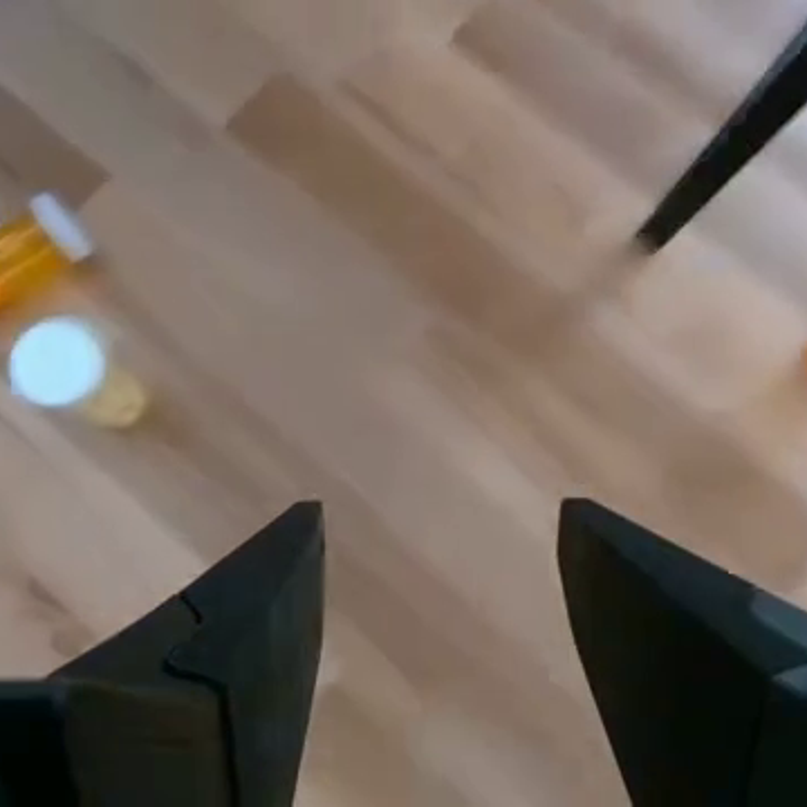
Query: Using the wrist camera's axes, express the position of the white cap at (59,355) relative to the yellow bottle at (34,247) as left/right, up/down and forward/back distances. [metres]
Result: right by 0.035 metres, down by 0.044 metres, back by 0.056 metres
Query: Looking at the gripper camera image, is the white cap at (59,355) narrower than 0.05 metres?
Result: yep
